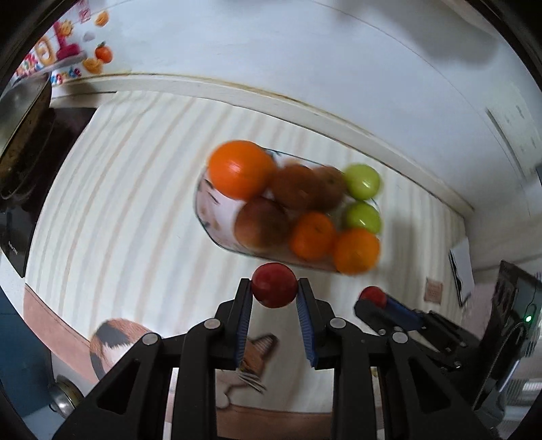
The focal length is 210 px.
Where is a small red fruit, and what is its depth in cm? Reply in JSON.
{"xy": [273, 283], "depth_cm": 10.6}
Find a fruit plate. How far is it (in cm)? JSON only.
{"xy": [217, 211], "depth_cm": 25.9}
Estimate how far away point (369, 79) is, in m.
0.216
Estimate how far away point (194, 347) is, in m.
0.061
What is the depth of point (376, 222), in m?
0.257
